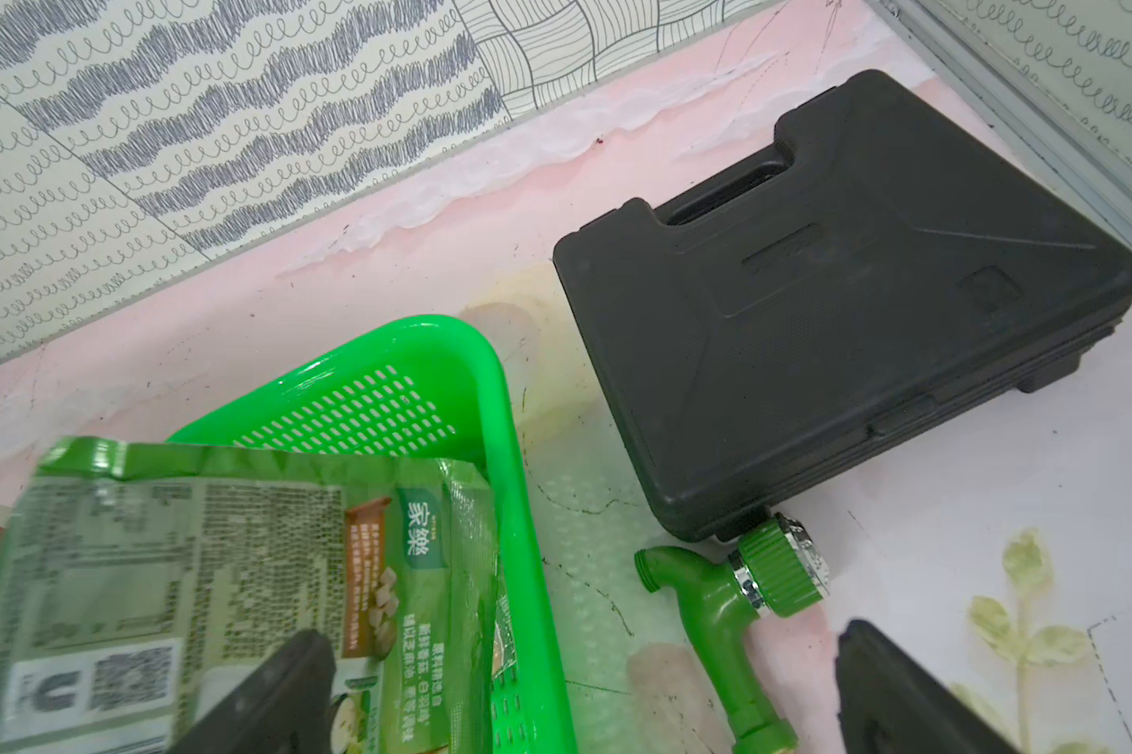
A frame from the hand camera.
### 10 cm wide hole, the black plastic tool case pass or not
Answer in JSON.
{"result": false}

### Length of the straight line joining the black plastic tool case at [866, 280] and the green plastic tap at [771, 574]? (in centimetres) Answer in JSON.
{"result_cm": 13.7}

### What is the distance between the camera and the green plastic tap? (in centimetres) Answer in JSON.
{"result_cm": 23.6}

